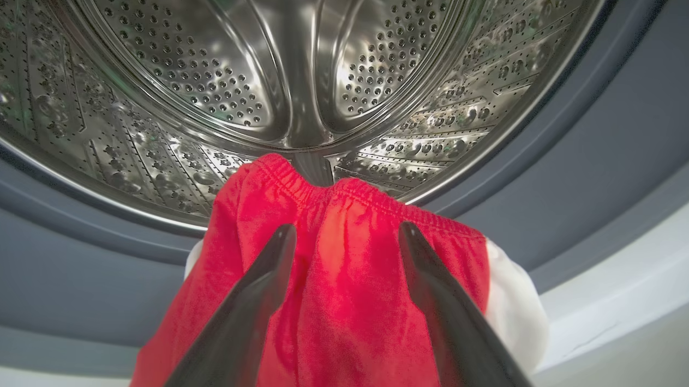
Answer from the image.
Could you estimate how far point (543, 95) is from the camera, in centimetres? Roughly 15.0 centimetres from the viewpoint.
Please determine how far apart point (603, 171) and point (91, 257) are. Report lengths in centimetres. Roughly 24.0 centimetres.
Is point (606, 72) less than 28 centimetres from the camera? Yes.
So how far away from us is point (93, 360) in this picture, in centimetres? Approximately 11.0 centimetres.
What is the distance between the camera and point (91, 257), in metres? About 0.132 metres from the camera.
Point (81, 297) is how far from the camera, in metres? 0.116 metres.
